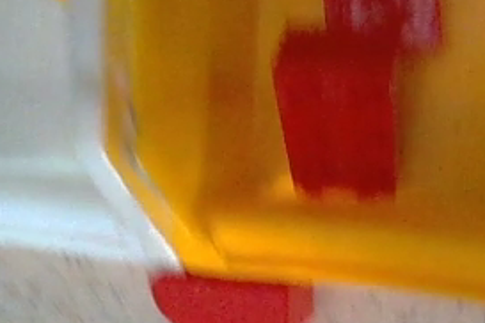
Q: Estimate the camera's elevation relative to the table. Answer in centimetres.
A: 22.8
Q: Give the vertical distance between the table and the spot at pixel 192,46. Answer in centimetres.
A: 5.5
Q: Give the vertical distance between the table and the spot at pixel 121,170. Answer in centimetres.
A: 7.6
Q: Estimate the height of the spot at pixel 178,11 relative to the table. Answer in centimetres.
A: 6.2
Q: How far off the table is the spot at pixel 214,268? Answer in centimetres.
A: 3.5
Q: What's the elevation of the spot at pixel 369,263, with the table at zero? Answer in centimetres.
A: 3.8
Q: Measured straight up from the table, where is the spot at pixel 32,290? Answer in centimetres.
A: 0.0
